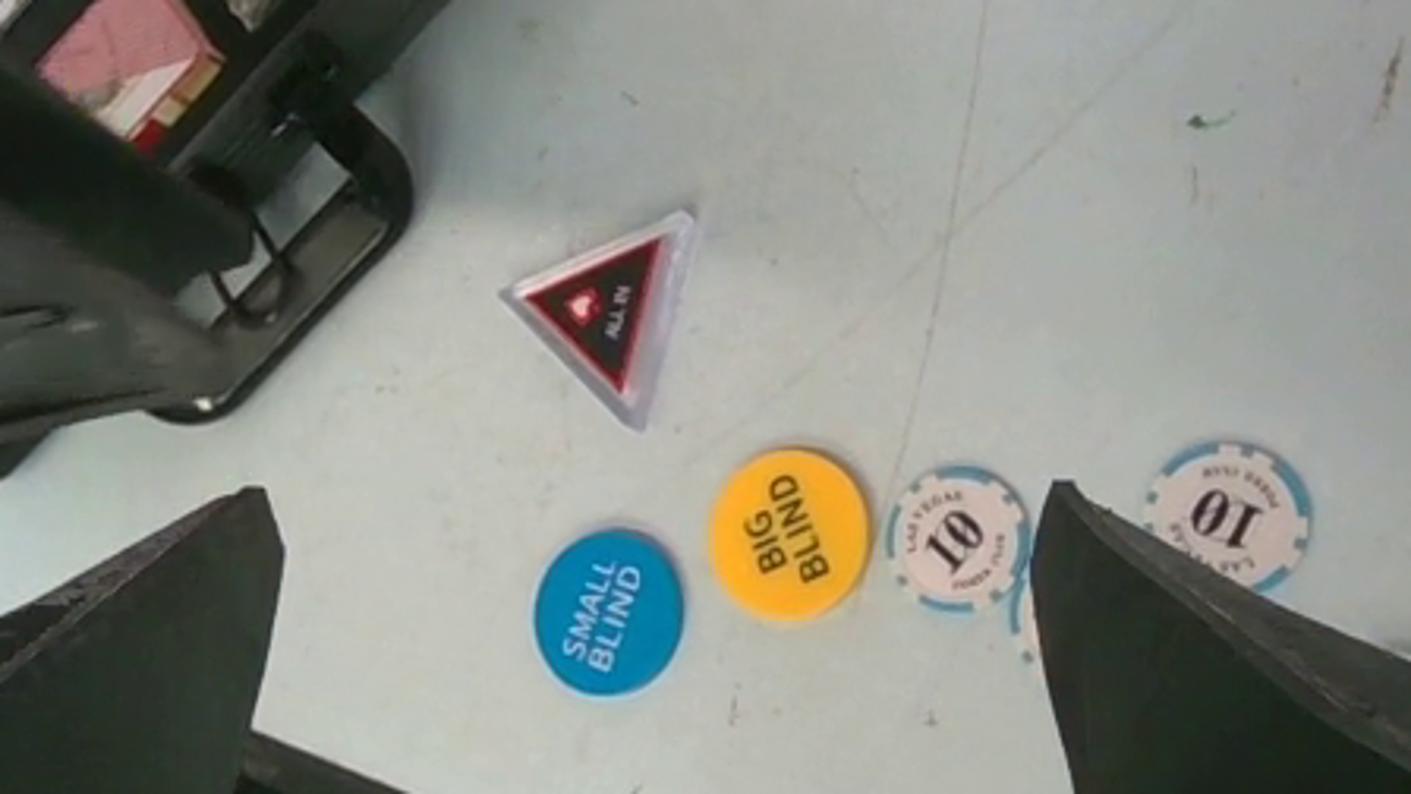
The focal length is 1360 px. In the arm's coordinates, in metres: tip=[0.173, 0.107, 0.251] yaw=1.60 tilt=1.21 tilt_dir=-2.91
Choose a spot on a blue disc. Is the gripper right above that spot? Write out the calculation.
Blue disc: at (609, 606)
Where the gripper would land: (1072, 654)
Error right in the image ≈ -0.139 m
Error up in the image ≈ 0.018 m
Image right, in the arm's axes = (cos(yaw), sin(yaw)) = (cos(1.60), sin(1.60)) = (-0.029, 1.000)
Image up, in the arm's axes = (-sin(yaw), cos(yaw)) = (-1.000, -0.029)
Move = error right * image right + error up * image up = -0.139 * (-0.029, 1.000) + 0.018 * (-1.000, -0.029) = (-0.014, -0.140) m
New position = tip + move = (0.173, 0.107) + (-0.014, -0.140) = (0.159, -0.033) m
Length of the move = sqrt((-0.014)^2 + (-0.140)^2) = 0.141 m
Lined up (within 0.02 m)? 0.141 >= 0.02, so no
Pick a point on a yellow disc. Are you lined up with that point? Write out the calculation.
Yellow disc: at (785, 524)
Where the gripper would land: (1072, 654)
Error right in the image ≈ -0.080 m
Error up in the image ≈ 0.039 m
Image right, in the arm's axes = (cos(yaw), sin(yaw)) = (cos(1.60), sin(1.60)) = (-0.029, 1.000)
Image up, in the arm's axes = (-sin(yaw), cos(yaw)) = (-1.000, -0.029)
Move = error right * image right + error up * image up = -0.080 * (-0.029, 1.000) + 0.039 * (-1.000, -0.029) = (-0.037, -0.081) m
New position = tip + move = (0.173, 0.107) + (-0.037, -0.081) = (0.136, 0.026) m
Length of the move = sqrt((-0.037)^2 + (-0.081)^2) = 0.089 m
Lined up (within 0.02 m)? 0.089 >= 0.02, so no
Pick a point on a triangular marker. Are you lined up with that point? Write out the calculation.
Triangular marker: at (590, 304)
Where the gripper would land: (1072, 654)
Error right in the image ≈ -0.147 m
Error up in the image ≈ 0.117 m
Image right, in the arm's axes = (cos(yaw), sin(yaw)) = (cos(1.60), sin(1.60)) = (-0.029, 1.000)
Image up, in the arm's axes = (-sin(yaw), cos(yaw)) = (-1.000, -0.029)
Move = error right * image right + error up * image up = -0.147 * (-0.029, 1.000) + 0.117 * (-1.000, -0.029) = (-0.113, -0.150) m
New position = tip + move = (0.173, 0.107) + (-0.113, -0.150) = (0.060, -0.043) m
Length of the move = sqrt((-0.113)^2 + (-0.150)^2) = 0.188 m
Lined up (within 0.02 m)? 0.188 >= 0.02, so no
